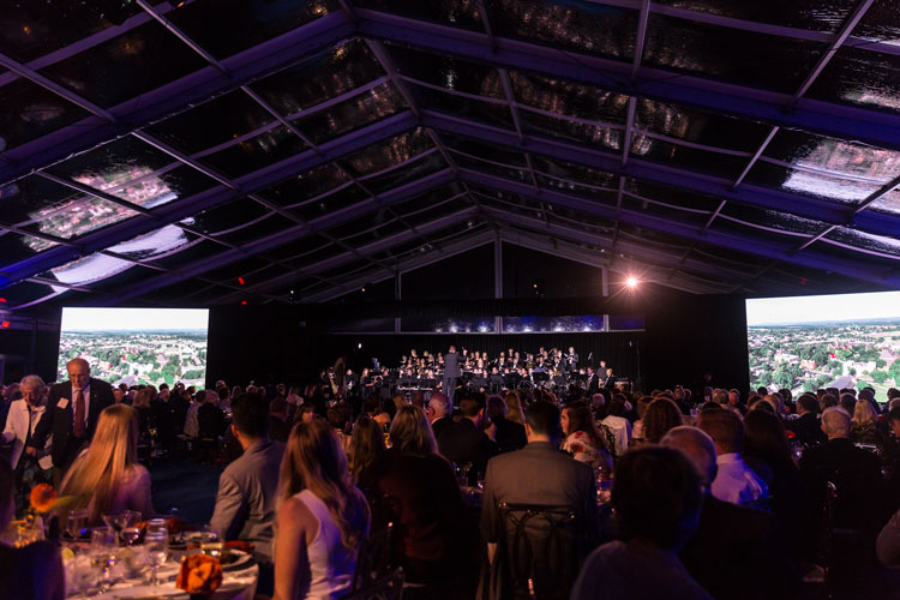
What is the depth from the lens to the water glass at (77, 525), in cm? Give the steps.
Opposite edges: (75, 510), (75, 540)
True span across the line of sight ~ 12.4 cm
Span in pixels = 540 - 510 = 30 px
Focal length ~ 640 px
Distance = focal length * true span / span in pixels = 640 * 12.4 / 30 = 264.5 cm
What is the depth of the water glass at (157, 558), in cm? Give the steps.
Opposite edges: (156, 529), (156, 582)
True span across the line of sight ~ 21.1 cm
Span in pixels = 582 - 529 = 53 px
Distance = focal length * true span / span in pixels = 640 * 21.1 / 53 = 254.8 cm
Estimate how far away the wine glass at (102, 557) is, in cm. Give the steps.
Opposite edges: (104, 525), (104, 591)
True span across the line of sight ~ 25.9 cm
Span in pixels = 591 - 525 = 66 px
Distance = focal length * true span / span in pixels = 640 * 25.9 / 66 = 251.2 cm
